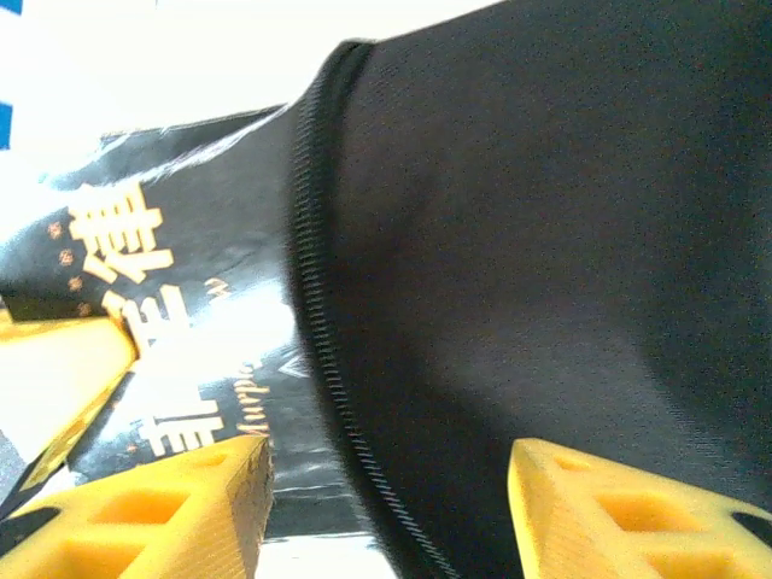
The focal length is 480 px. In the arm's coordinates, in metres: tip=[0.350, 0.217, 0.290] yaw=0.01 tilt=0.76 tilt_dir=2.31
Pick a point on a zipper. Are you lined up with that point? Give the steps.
Zipper: at (317, 138)
Where the gripper would land if it went straight down: (477, 420)
Gap right in the image: about -0.025 m
Gap up in the image: about 0.072 m
Image right, in the arm's axes = (cos(yaw), sin(yaw)) = (cos(0.01), sin(0.01)) = (1.000, 0.010)
Image up, in the arm's axes = (-sin(yaw), cos(yaw)) = (-0.010, 1.000)
Move = gap right * image right + gap up * image up = -0.025 * (1.000, 0.010) + 0.072 * (-0.010, 1.000) = (-0.026, 0.072) m
Goal = tip + move = (0.350, 0.217) + (-0.026, 0.072) = (0.324, 0.289) m
Length of the move = sqrt((-0.026)^2 + 0.072^2) = 0.077 m
Lined up (within 0.02 m)? 0.077 >= 0.02, so no
